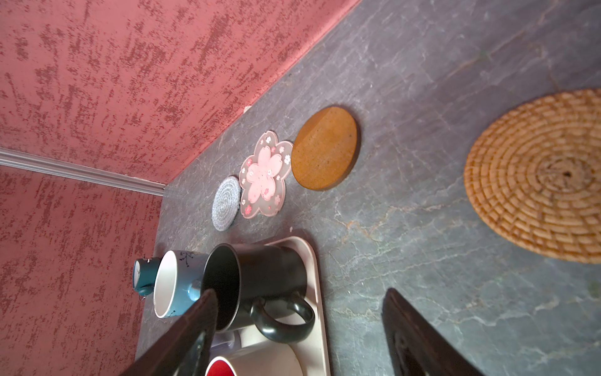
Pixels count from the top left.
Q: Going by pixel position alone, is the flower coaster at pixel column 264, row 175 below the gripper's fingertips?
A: No.
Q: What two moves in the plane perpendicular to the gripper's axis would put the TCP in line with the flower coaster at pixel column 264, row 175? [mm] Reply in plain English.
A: The sideways and vertical offset from the gripper's axis to the flower coaster at pixel column 264, row 175 is 59 millimeters left and 67 millimeters down.
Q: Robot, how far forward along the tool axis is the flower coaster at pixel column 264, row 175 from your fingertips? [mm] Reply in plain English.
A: Ignoring sideways offset, the flower coaster at pixel column 264, row 175 is ahead of the fingertips along the gripper's axis by 277 millimeters.
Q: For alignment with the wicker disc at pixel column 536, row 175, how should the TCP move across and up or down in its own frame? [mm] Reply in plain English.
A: To center the wicker disc at pixel column 536, row 175 on the tool axis, the gripper moves 168 millimeters right and 26 millimeters up.
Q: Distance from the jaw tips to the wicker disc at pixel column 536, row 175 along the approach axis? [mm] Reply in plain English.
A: The forward offset of the wicker disc at pixel column 536, row 175 from the gripper's fingertips along the approach axis is 74 millimeters.
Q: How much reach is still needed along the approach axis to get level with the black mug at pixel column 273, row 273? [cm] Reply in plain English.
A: Moving straight along its axis, the tool tip reaches the level of the black mug at pixel column 273, row 273 after 10.1 centimeters.
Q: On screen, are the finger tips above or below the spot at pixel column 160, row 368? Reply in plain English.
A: In the picture, the finger tips are above the spot at pixel column 160, row 368.
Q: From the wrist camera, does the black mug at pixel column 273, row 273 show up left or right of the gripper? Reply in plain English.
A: To bring the tool in line with the black mug at pixel column 273, row 273, nudge it left.
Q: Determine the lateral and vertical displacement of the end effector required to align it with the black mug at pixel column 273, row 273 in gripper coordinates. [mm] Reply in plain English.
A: In the end effector's frame, pointing the fingers straight at the black mug at pixel column 273, row 273 calls for a shift of 27 millimeters left and 95 millimeters down.
